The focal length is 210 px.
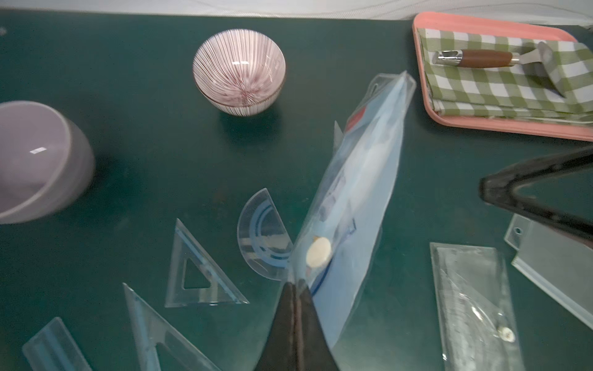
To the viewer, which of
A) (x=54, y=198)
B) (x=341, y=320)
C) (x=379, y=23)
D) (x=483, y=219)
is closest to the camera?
(x=341, y=320)

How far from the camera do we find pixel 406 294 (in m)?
0.237

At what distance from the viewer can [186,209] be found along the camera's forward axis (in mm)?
252

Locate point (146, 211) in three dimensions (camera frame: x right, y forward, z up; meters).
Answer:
(-0.175, 0.248, -0.036)

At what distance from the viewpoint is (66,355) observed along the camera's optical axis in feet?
0.661

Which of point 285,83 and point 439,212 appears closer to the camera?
point 439,212

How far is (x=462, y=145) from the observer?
0.305m

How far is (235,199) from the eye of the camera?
0.260m

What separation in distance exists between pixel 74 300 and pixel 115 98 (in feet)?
0.786

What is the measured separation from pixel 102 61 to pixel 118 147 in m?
0.145

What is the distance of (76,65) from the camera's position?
0.306 m

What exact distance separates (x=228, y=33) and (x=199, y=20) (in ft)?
0.441

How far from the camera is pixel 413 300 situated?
23.5 centimetres

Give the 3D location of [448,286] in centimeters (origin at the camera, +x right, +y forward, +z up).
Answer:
(18.1, 24.1, -11.7)

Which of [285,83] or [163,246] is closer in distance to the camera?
[163,246]

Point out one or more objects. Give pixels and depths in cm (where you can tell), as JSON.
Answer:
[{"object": "blue ruler bag", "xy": [362, 192]}, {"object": "half-round ruler", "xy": [263, 238], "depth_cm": 24.7}, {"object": "triangle", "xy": [199, 273], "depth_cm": 23.1}]

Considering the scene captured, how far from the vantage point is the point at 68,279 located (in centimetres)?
22.1

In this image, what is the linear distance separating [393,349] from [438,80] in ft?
1.153
